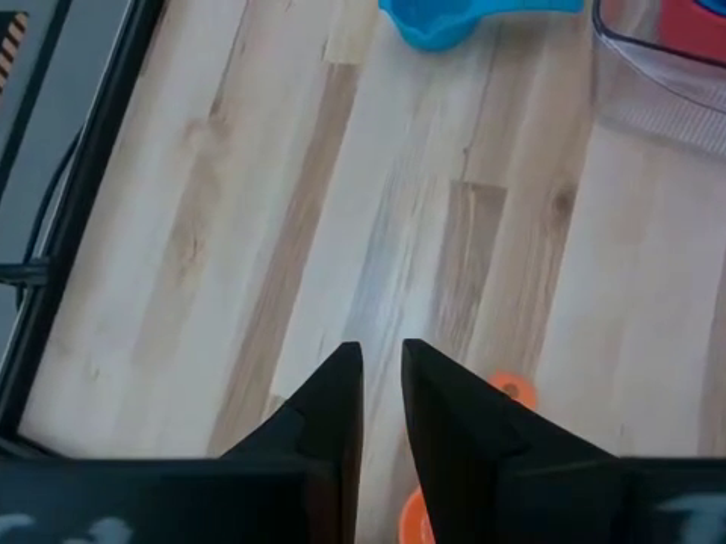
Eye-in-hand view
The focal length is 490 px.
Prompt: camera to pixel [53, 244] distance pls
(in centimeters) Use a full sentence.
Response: The range from the camera to pixel [53, 244] is 42.3 cm.

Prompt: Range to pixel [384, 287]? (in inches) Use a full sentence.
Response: The camera is separated from pixel [384, 287] by 14.0 in.

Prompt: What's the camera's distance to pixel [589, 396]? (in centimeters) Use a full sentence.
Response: Along the camera's viewing axis, pixel [589, 396] is 30.9 cm out.

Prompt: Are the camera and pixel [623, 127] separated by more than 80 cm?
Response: No.

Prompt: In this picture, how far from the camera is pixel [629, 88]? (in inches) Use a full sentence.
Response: Seen from the camera, pixel [629, 88] lies at a depth of 13.4 in.

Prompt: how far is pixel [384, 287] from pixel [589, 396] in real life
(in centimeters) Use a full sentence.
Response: The vector from pixel [589, 396] to pixel [384, 287] has a length of 14.8 cm.

